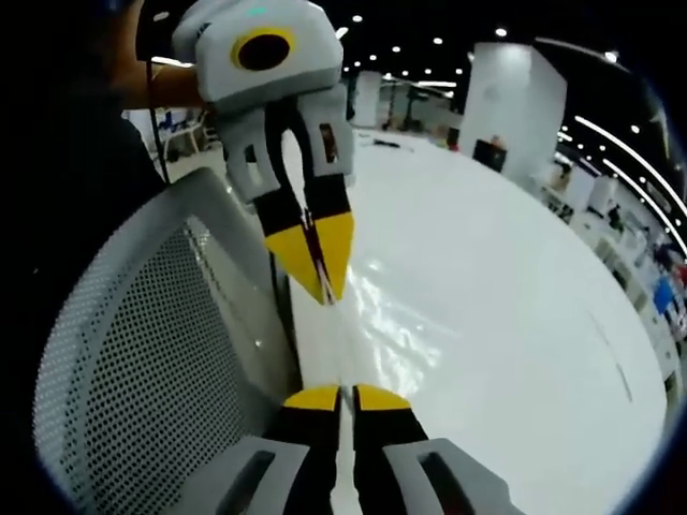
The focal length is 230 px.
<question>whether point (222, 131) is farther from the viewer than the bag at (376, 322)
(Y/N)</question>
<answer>N</answer>
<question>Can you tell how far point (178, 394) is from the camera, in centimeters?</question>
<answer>It's roughly 10.4cm from the lens.</answer>
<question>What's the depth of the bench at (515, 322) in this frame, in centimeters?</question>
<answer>I'd estimate 25.0cm.</answer>
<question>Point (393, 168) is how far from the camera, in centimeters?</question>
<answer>Roughly 66.8cm.</answer>
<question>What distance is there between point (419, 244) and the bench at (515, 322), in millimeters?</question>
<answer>Just about 198mm.</answer>
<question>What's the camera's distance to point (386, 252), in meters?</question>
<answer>It's 0.331m away.</answer>
